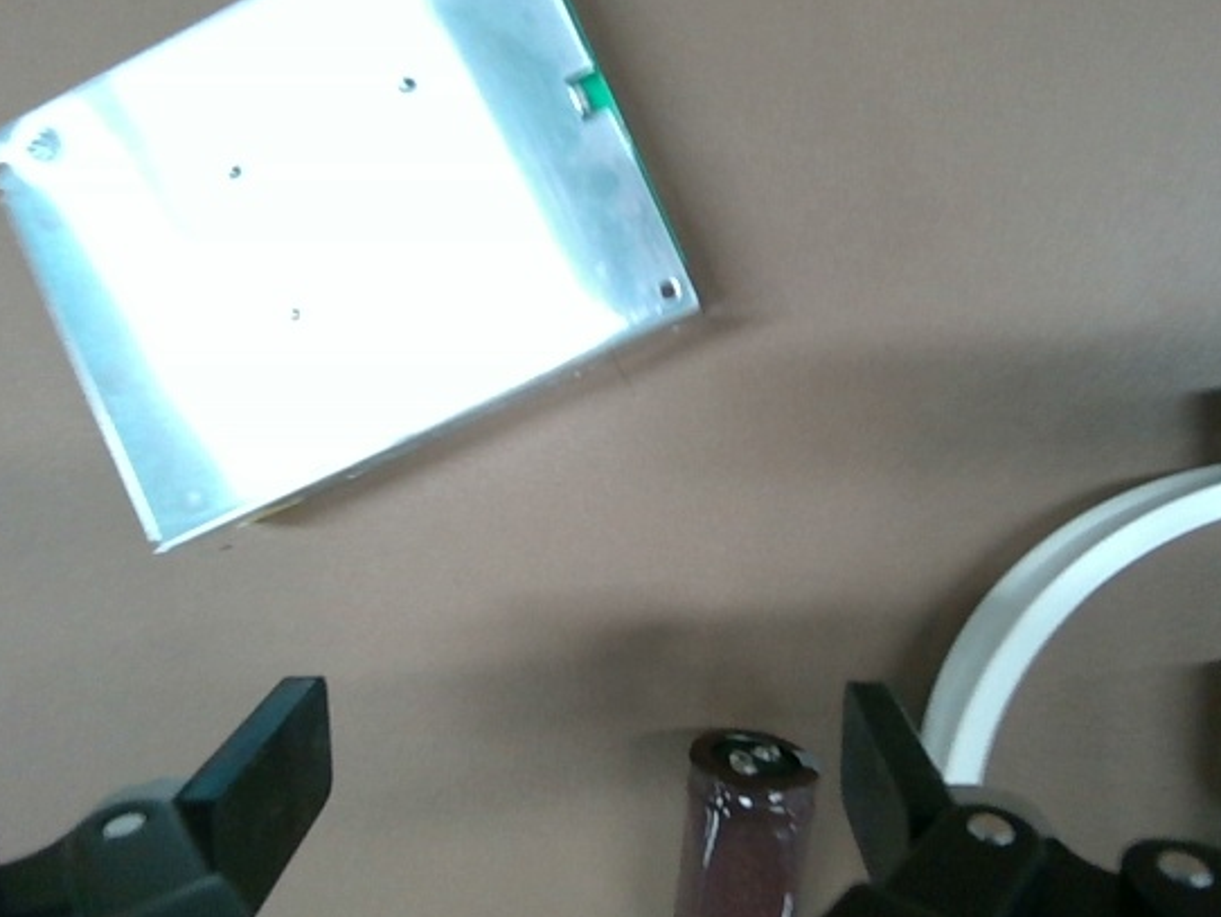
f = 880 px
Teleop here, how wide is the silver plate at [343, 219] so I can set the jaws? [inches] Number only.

5.1

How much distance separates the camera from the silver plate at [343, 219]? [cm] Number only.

18.3

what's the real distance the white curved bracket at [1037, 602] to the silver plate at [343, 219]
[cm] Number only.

16.8

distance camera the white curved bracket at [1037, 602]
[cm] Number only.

18.5

